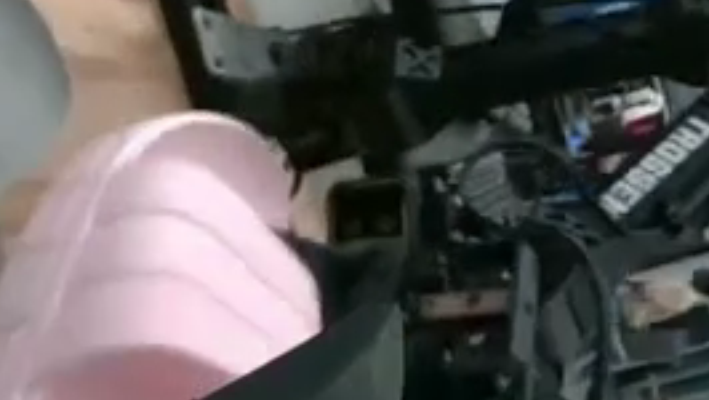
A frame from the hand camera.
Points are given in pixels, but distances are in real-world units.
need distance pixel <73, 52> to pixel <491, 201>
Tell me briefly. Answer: The distance of pixel <73, 52> from pixel <491, 201> is about 27.2 centimetres.
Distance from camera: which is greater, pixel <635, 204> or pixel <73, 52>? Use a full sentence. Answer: From the camera's viewpoint, the farther of pixel <635, 204> and pixel <73, 52> is pixel <73, 52>.
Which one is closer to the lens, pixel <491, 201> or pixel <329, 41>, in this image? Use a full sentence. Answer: For pixel <491, 201> versus pixel <329, 41>, closer to the camera is pixel <491, 201>.
